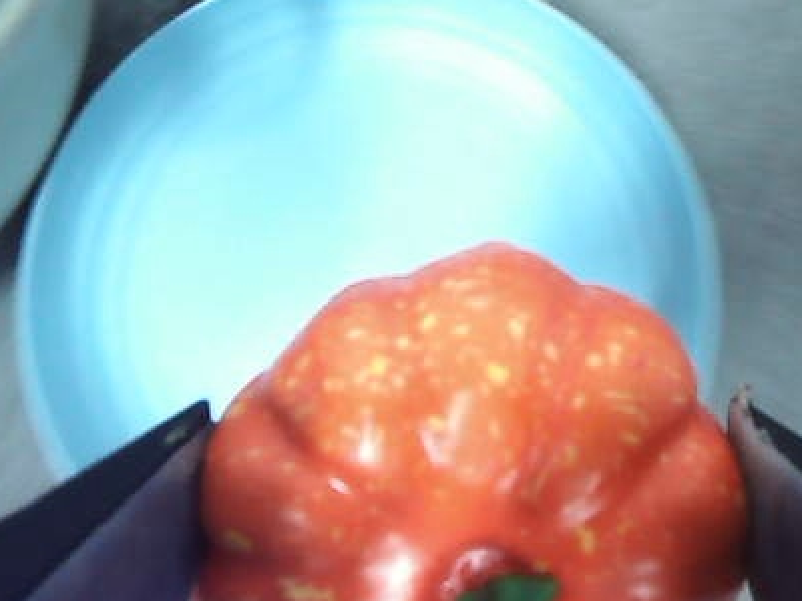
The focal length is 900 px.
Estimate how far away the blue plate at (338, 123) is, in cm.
26.6
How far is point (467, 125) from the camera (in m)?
0.295
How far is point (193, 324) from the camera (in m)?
0.283
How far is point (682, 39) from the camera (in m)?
0.306
